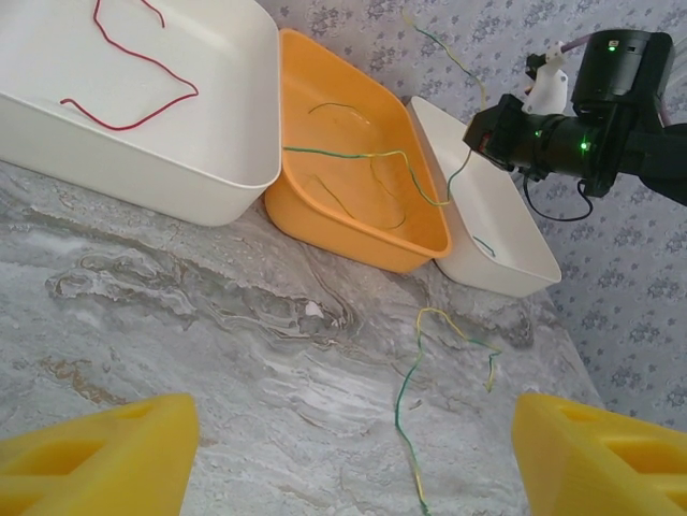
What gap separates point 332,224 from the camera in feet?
1.40

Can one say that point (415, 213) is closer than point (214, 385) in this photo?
No

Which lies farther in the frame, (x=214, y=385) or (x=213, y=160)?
(x=213, y=160)

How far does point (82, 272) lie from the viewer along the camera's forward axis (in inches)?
12.13

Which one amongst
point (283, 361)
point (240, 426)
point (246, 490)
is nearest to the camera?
point (246, 490)

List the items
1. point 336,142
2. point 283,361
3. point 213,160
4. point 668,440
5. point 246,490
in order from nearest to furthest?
point 668,440 → point 246,490 → point 283,361 → point 213,160 → point 336,142

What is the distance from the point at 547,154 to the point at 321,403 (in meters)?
0.33

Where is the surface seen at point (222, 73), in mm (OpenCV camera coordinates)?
(-166, -243, 552)

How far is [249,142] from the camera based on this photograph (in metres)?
0.47

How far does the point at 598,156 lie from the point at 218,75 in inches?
17.74

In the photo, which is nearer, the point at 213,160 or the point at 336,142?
the point at 213,160

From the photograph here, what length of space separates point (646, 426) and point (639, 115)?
15.24 inches

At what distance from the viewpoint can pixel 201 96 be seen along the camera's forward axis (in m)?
0.50

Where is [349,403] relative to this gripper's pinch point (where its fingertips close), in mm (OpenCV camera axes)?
(-1, 100, 299)

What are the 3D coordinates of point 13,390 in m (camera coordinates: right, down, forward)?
(-0.199, 0.078, 0.247)

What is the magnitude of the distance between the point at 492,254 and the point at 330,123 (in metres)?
0.37

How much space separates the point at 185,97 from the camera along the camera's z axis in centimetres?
47.9

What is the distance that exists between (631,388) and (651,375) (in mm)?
40

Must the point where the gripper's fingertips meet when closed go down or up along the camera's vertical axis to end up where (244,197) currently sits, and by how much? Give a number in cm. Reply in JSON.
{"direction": "up", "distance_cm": 8.8}

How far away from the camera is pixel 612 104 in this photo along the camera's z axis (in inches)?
14.47

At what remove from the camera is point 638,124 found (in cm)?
36.6

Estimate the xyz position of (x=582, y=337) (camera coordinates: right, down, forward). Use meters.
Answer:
(0.465, 0.156, 0.832)

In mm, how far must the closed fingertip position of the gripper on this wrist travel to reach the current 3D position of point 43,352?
264

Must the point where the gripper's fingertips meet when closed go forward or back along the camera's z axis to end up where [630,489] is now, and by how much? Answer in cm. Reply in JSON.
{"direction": "back", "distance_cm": 3.6}

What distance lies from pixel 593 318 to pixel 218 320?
758mm

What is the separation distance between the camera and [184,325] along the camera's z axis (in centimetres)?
33.5

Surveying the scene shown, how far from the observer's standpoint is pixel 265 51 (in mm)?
551
